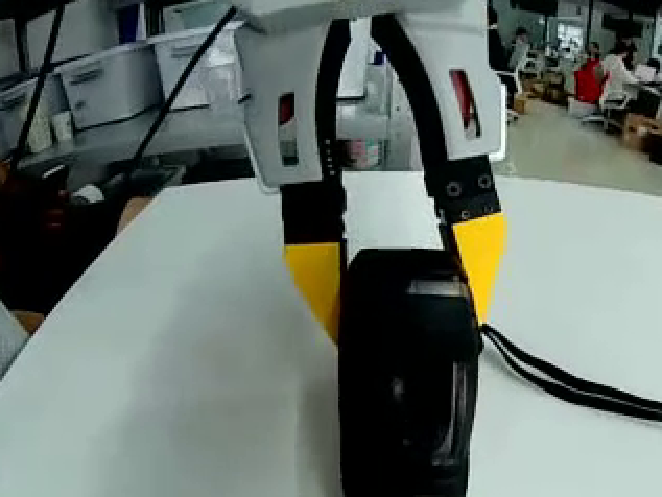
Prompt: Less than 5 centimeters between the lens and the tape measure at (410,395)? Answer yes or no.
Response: No

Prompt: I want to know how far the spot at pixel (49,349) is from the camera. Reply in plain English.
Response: Somewhere near 24.7 centimeters.

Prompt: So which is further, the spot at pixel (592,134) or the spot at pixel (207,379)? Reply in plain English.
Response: That's the spot at pixel (592,134).

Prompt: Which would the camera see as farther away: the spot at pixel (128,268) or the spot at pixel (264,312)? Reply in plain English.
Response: the spot at pixel (128,268)

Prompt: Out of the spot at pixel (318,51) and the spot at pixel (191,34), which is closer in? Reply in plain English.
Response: The spot at pixel (318,51) is the nearer one.

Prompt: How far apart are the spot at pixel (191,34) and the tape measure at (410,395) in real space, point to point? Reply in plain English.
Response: It comes to 120.0 centimeters.

